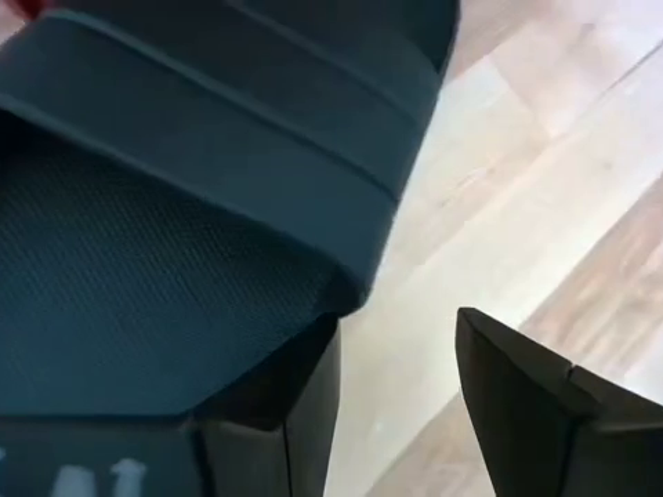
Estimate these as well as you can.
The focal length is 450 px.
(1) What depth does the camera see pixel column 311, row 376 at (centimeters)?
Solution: about 7.0 cm
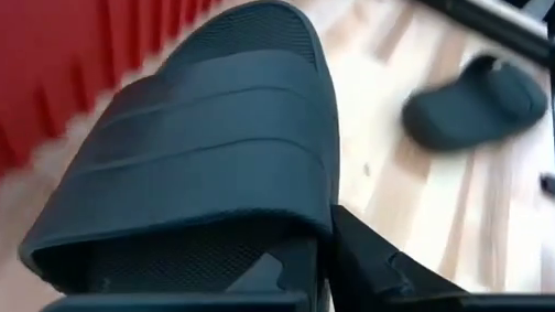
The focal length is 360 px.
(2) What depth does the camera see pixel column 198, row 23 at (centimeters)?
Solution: about 41.6 cm
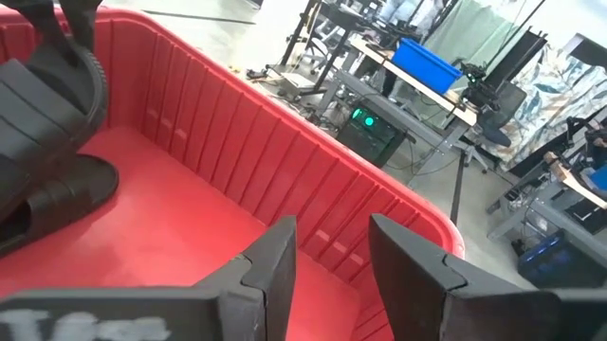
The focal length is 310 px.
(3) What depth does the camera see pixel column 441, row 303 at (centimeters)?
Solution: about 6.0 cm
